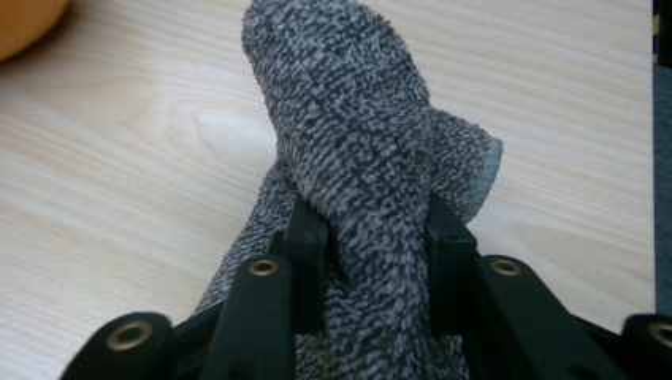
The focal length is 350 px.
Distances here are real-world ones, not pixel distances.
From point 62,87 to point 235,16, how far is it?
0.096 metres

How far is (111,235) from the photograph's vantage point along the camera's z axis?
0.143 meters

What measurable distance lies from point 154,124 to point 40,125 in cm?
5.4

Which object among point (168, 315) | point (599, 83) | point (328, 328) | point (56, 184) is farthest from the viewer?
point (599, 83)

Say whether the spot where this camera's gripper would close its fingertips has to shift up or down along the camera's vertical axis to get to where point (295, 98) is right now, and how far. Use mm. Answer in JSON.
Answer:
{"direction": "up", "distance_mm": 29}

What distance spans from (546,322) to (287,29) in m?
0.083

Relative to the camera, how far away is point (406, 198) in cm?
7.9

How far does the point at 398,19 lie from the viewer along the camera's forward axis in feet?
0.638

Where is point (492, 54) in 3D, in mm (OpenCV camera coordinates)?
(85, -73, 185)

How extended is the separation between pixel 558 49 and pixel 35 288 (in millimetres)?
272

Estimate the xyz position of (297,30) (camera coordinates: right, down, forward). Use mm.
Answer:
(-10, -40, 85)

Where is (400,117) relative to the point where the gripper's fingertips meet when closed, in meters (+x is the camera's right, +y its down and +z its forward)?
(0.007, -0.024, -0.027)

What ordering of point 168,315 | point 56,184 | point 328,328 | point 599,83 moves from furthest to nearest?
point 599,83 → point 56,184 → point 168,315 → point 328,328

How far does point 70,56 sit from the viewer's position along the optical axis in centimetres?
18.0

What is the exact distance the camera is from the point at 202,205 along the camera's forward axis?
14.9cm

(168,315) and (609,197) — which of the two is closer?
(168,315)

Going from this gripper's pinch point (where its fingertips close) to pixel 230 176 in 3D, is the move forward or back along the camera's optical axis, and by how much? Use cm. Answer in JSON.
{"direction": "forward", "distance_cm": 4.2}

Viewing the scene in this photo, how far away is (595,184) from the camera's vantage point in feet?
0.510

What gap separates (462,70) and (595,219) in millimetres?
94

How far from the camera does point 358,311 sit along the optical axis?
74mm

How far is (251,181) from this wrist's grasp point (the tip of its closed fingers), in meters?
0.063

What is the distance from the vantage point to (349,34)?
0.086 meters

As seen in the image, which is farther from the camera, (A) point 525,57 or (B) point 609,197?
(A) point 525,57

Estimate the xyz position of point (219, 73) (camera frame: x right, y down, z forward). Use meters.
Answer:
(-0.060, -0.060, 0.177)

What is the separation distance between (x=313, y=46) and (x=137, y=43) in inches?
5.87

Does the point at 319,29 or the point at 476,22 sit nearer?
the point at 319,29

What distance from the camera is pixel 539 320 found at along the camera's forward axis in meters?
0.055
